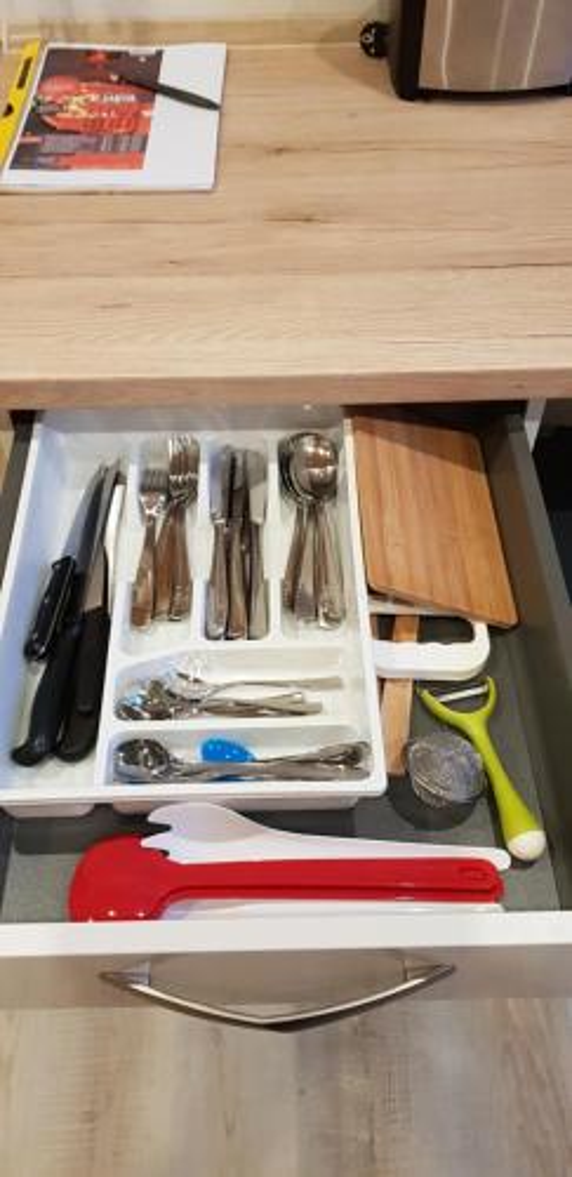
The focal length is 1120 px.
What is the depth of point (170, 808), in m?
0.78
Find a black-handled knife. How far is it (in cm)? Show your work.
Location: (69, 629)
Opposite edges: (36, 763), (107, 467)
Size in pixels = sqrt((107 - 36)**2 + (763 - 467)**2) = 304 px
Actual size ~ 23.4 cm
Distance = focal length * actual size / size in pixels = 1120 * 23.4 / 304 = 86.2 cm
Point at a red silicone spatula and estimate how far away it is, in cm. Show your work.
Location: (304, 879)
Opposite edges: (74, 883), (497, 879)
Size in pixels = sqrt((497 - 74)**2 + (883 - 879)**2) = 423 px
Actual size ~ 29.4 cm
Distance = focal length * actual size / size in pixels = 1120 * 29.4 / 423 = 77.8 cm
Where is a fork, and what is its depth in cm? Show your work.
Location: (180, 504)
Opposite edges: (177, 620), (184, 434)
Size in pixels = sqrt((184 - 177)**2 + (620 - 434)**2) = 186 px
Actual size ~ 16.5 cm
Distance = focal length * actual size / size in pixels = 1120 * 16.5 / 186 = 99.4 cm
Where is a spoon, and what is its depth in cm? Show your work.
Location: (271, 768)
Opposite edges: (116, 763), (366, 759)
Size in pixels = sqrt((366 - 116)**2 + (763 - 759)**2) = 250 px
Actual size ~ 18.4 cm
Distance = focal length * actual size / size in pixels = 1120 * 18.4 / 250 = 82.4 cm
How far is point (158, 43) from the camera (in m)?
1.11
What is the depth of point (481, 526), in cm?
94.3
